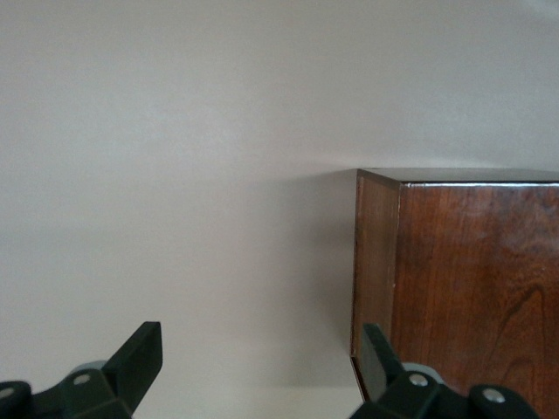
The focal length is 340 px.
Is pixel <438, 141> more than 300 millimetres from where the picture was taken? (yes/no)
yes
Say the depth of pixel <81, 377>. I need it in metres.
0.101 metres
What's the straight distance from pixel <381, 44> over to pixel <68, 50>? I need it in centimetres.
49.1 centimetres
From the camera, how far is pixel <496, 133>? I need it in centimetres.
54.6 centimetres
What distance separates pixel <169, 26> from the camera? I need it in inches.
20.5 inches
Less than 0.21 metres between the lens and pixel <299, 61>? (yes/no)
no
